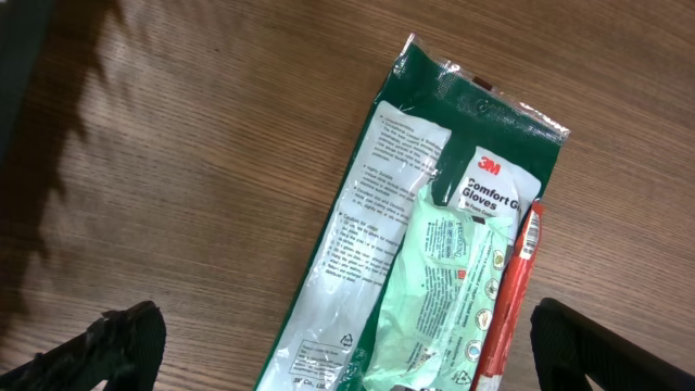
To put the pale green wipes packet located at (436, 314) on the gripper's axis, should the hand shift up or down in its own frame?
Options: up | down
down
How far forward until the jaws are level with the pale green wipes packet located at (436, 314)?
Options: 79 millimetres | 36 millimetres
79 millimetres
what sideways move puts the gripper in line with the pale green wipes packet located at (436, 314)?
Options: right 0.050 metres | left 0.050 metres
right 0.050 metres
